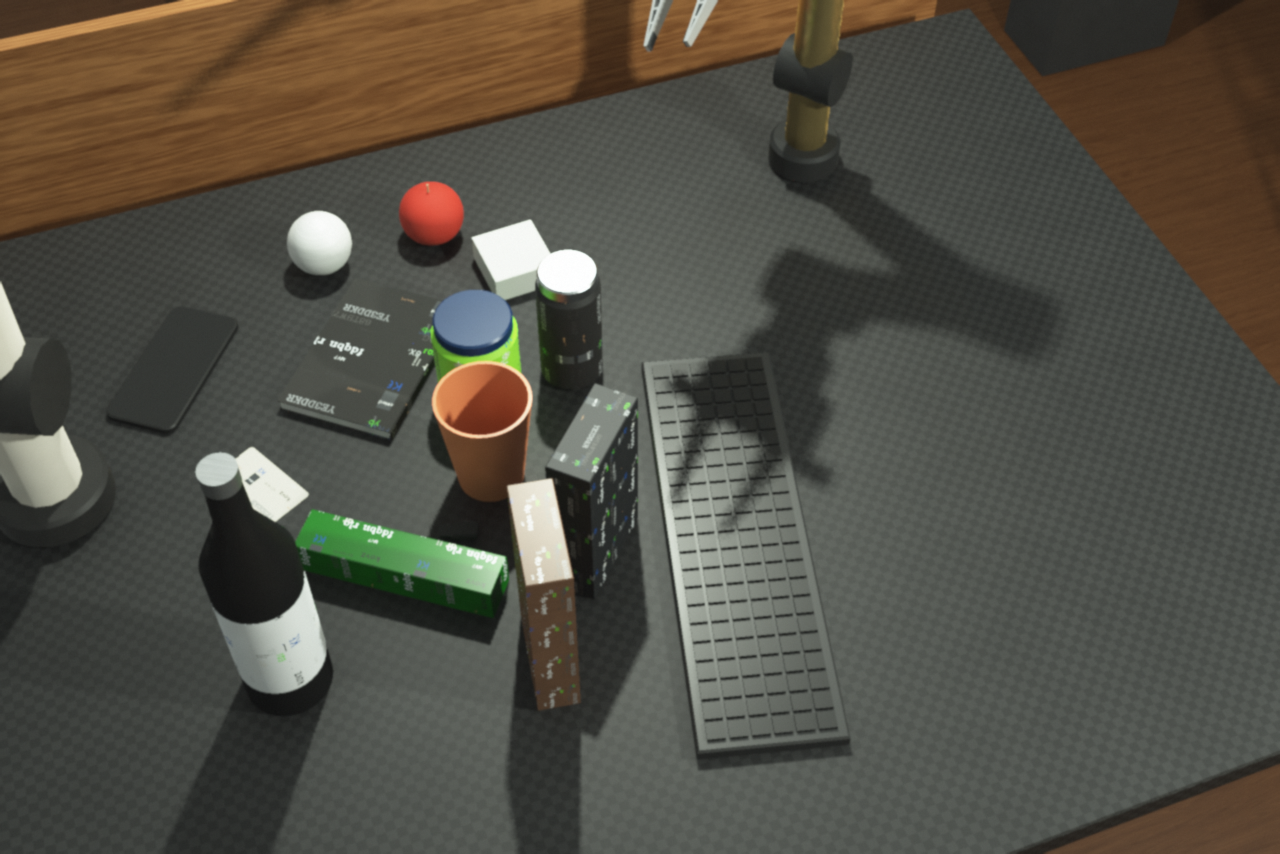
Of the spot at pixel (448,221) and the bottle near (261,597), the more distant from the viewpoint is the spot at pixel (448,221).
The distance from the camera to the ball near (319,243) comes out to 161 centimetres.
Comparing how far the box near (510,258) and the spot at pixel (804,613) are from the camera, the farther is the box near (510,258).
